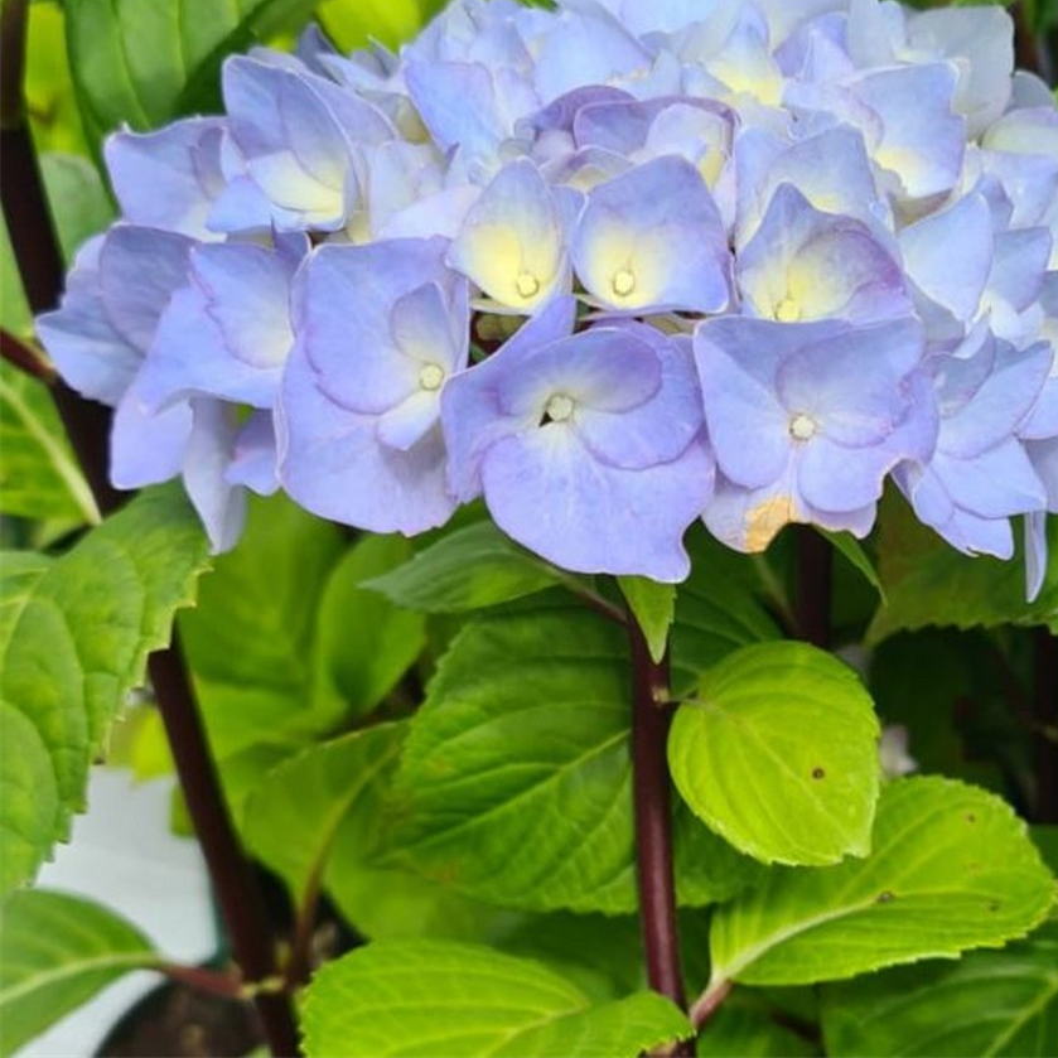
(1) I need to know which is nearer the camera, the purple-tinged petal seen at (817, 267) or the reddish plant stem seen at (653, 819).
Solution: The purple-tinged petal
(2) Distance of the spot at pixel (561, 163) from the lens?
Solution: Roughly 38.1 centimeters
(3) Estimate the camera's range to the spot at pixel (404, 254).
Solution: Roughly 37.1 centimeters
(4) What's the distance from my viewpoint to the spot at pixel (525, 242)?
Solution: Roughly 37.3 centimeters
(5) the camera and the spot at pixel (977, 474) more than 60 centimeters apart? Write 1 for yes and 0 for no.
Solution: 0
